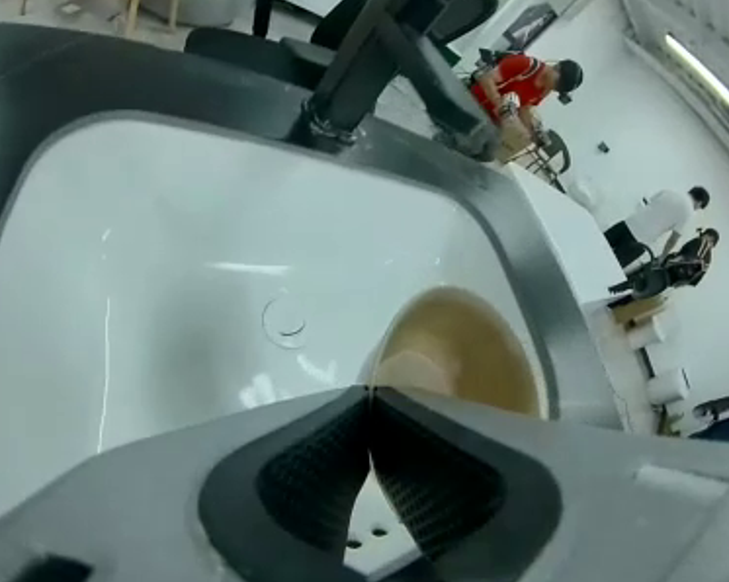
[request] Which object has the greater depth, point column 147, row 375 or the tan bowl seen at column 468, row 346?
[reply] point column 147, row 375
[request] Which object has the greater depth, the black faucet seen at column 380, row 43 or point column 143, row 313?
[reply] point column 143, row 313
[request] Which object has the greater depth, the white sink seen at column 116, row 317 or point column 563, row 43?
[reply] point column 563, row 43
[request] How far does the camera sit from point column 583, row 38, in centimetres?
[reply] 261.8 cm
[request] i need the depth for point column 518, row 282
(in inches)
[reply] 13.2 in
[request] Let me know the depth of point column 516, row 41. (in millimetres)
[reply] 2883 mm
